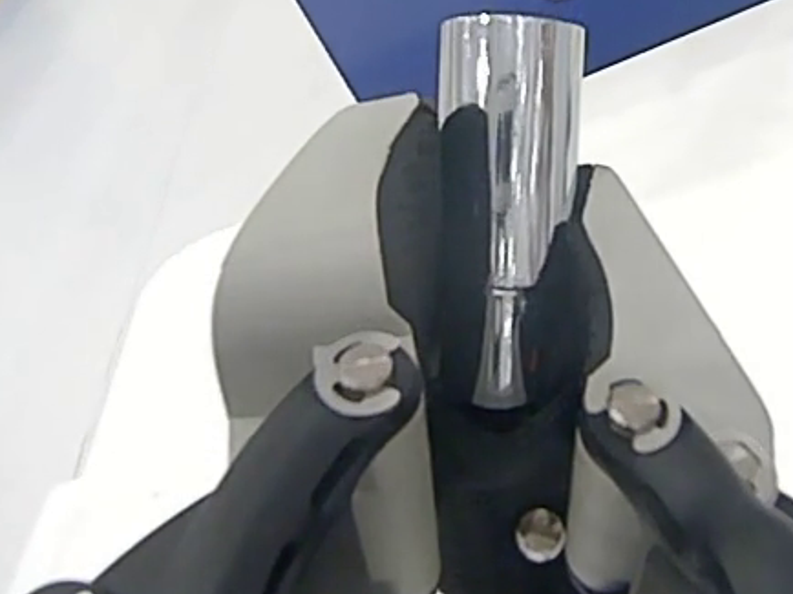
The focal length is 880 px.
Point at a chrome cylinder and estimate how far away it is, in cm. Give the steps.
Pixel: (510, 68)
Endpoints: (510, 13), (510, 406)
Size in pixels = 406 - 13 = 393 px
True size ≈ 5.3 cm
Distance from the camera = focal length · true size / size in pixels = 880 · 5.3 / 393 = 11.9 cm
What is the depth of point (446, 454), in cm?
10.8
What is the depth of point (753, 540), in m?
0.076
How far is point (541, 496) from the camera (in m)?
0.107
